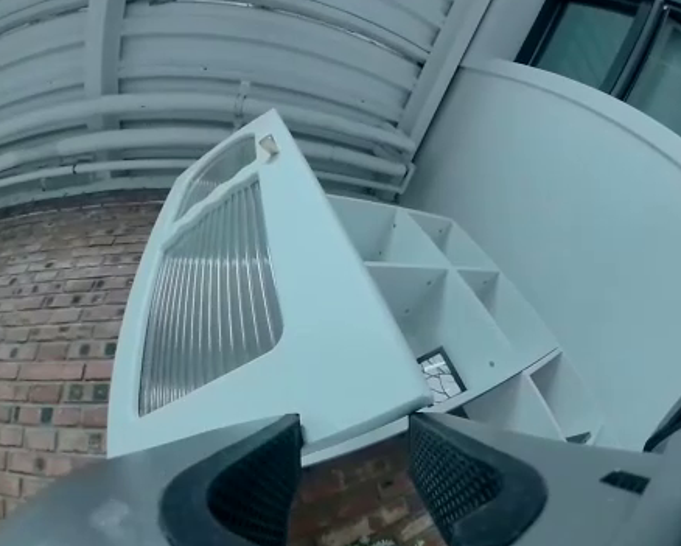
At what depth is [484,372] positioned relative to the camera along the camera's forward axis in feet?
1.577

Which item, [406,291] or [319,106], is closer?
[406,291]

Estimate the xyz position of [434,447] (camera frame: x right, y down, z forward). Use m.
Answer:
(0.032, 0.059, 0.063)

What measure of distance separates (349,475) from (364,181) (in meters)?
1.429

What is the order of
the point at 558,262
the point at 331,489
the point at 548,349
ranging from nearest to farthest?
1. the point at 331,489
2. the point at 548,349
3. the point at 558,262

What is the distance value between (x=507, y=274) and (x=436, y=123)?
3.643 ft

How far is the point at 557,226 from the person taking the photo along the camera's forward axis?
80.3 cm

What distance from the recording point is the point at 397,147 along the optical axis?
1.281m

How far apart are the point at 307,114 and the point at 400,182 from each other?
0.734 m

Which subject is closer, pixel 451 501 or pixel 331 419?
pixel 451 501

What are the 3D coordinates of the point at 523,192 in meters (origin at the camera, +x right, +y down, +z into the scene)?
(0.874, -0.416, 0.942)

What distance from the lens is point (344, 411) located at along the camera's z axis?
0.294 ft

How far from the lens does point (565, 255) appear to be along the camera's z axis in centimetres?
77.2

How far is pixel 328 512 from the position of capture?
340 mm

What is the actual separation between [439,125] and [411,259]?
1.225 m

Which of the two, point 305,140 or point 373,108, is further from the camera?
point 373,108

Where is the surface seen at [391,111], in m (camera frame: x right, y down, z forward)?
(0.342, -1.153, 1.491)

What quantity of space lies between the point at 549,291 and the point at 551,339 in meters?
0.417

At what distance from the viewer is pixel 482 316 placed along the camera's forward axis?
50.8 centimetres

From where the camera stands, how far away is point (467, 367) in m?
0.527

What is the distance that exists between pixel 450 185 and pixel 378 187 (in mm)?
447

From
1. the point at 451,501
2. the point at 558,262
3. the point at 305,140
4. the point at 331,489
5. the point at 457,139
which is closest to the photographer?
the point at 451,501

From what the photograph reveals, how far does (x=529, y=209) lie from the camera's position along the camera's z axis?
3.014 feet
